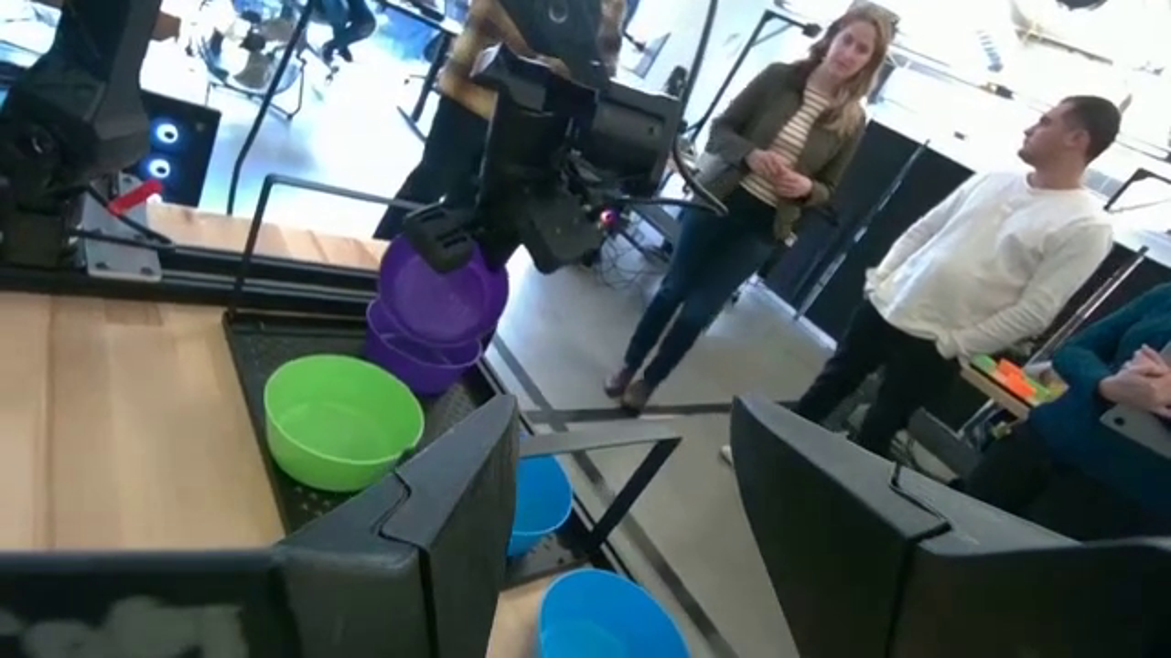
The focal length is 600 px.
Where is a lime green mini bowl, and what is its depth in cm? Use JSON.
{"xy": [343, 412], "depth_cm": 49.7}
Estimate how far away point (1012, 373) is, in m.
2.492
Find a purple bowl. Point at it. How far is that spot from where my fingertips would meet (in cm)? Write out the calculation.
Where the fingertips would meet: pixel (640, 427), depth ≈ 10.9 cm
Purple bowl: pixel (429, 366), depth ≈ 55.9 cm
Forward = object depth − fingertip depth = 55.9 − 10.9 = 45.0 cm
Right of the fingertips ≈ -15.5 cm
Down from the fingertips ≈ 2.0 cm
Straight-line distance = √(forward² + right² + down²) = √(45.0² + (-15.5)² + 2.0²) = 47.6 cm
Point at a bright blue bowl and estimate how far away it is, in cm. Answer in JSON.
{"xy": [604, 620], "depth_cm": 44.6}
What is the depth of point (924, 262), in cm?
193.0
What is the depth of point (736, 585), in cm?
193.9
